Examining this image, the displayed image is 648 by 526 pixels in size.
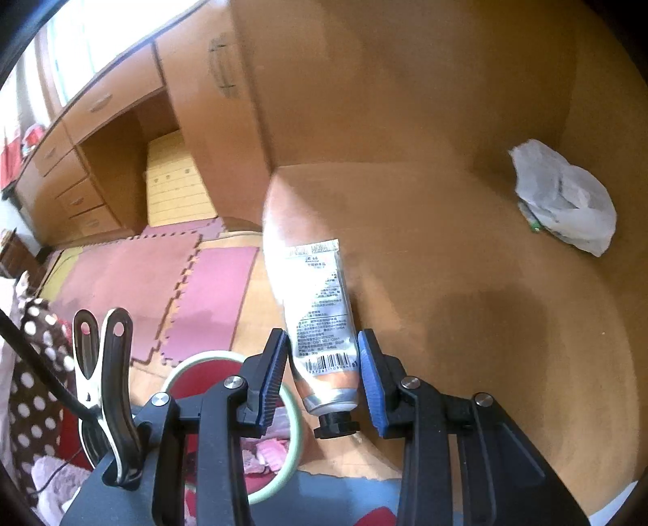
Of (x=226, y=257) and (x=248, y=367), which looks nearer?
(x=248, y=367)

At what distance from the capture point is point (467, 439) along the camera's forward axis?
0.06 metres

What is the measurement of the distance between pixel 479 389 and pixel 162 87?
871 mm

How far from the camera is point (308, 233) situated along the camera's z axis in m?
0.20

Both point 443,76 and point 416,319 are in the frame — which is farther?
point 443,76

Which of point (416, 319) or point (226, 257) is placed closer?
point (416, 319)

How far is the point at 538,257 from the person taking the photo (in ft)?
0.53

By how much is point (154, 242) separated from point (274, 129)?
3.286 ft

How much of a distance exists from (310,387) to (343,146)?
24.4cm

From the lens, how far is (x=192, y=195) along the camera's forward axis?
96.7 cm

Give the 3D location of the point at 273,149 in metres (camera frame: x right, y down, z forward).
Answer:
(-0.060, -0.143, 0.262)

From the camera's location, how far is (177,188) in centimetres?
96.4

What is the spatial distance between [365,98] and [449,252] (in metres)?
0.17

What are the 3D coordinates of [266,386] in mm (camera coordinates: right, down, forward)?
(-21, 42, 82)

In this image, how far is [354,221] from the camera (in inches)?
8.11

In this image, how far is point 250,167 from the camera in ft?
1.79

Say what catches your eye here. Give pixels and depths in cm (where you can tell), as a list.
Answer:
- bin (202,357): 34.4 cm
- crumpled white plastic bag (567,202)

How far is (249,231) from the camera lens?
90.8 cm
